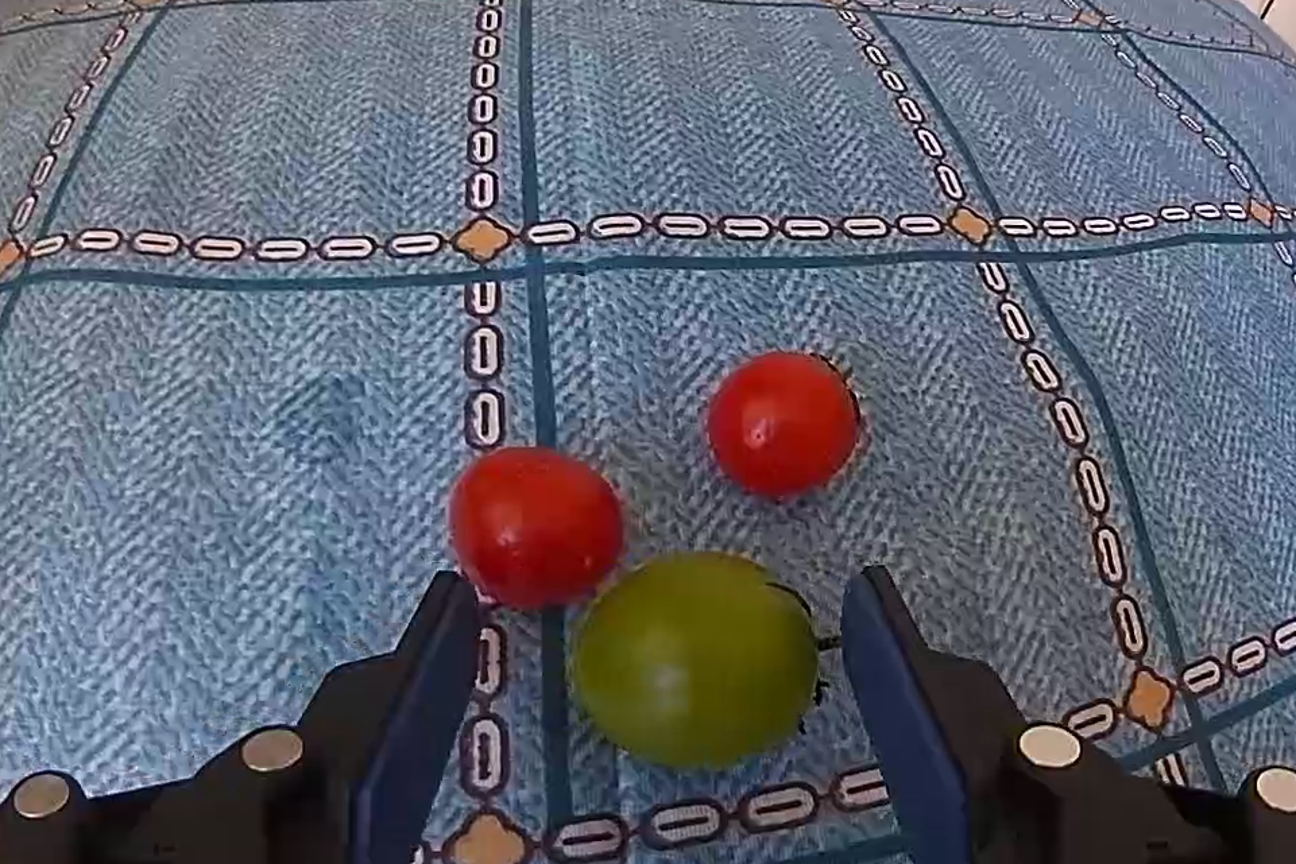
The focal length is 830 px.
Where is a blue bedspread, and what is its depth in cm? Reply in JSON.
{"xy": [65, 364], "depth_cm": 14.4}
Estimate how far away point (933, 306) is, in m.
0.19
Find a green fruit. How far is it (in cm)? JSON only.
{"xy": [695, 662], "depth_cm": 10.0}
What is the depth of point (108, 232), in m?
0.17
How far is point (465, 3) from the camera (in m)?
0.25
